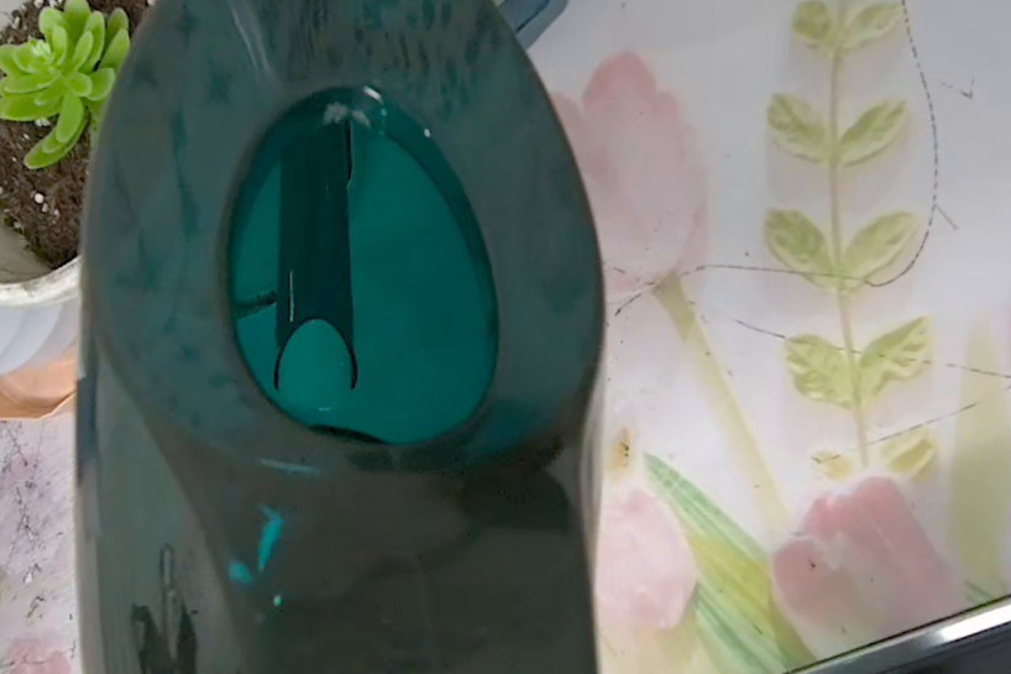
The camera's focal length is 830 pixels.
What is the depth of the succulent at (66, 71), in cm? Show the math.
Physical size ≈ 5.9 cm
Endpoints: (11, 120), (126, 19)
Size in the image = √((126 - 11)² + (120 - 19)²) = 153 px
Depth = focal length × physical size / size in the image = 830 × 5.9 / 153 = 32.0 cm
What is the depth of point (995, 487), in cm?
32.1
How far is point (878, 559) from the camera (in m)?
0.337
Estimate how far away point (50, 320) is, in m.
0.435
